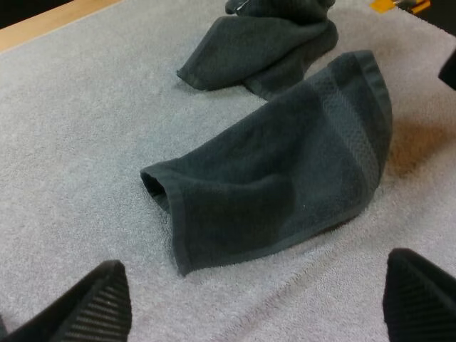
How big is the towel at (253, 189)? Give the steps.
Actual size ≈ 25.0 cm
Opposite edges: (173, 236), (390, 111)
Size in the image = √((390 - 173)² + (236 - 111)²) = 250 px
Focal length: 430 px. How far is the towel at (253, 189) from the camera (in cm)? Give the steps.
Distance from the camera = focal length · actual size / size in the image = 430 · 25.0 / 250 = 43.0 cm
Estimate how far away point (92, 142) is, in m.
0.490
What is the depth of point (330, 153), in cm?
44.8
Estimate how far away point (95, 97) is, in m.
0.531
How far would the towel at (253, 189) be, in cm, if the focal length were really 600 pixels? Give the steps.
Distance from the camera = focal length · actual size / size in the image = 600 · 25.0 / 250 = 60.0 cm
